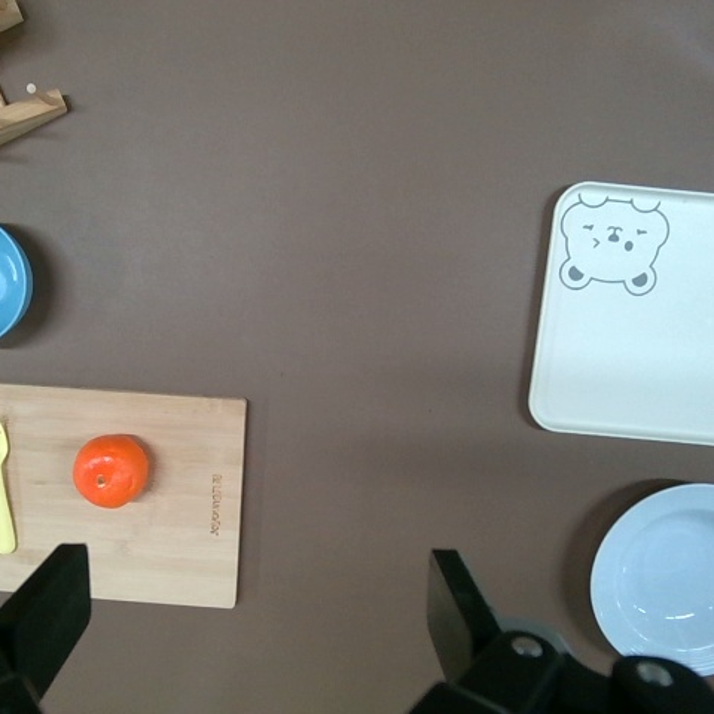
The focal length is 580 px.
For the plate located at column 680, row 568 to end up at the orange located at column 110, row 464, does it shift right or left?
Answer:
left
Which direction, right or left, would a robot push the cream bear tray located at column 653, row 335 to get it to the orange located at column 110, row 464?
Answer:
left
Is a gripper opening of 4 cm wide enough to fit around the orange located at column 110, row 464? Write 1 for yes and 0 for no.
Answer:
0
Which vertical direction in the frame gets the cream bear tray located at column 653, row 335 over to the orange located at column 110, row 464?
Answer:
down
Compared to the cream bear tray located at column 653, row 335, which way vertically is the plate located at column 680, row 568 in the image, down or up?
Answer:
down
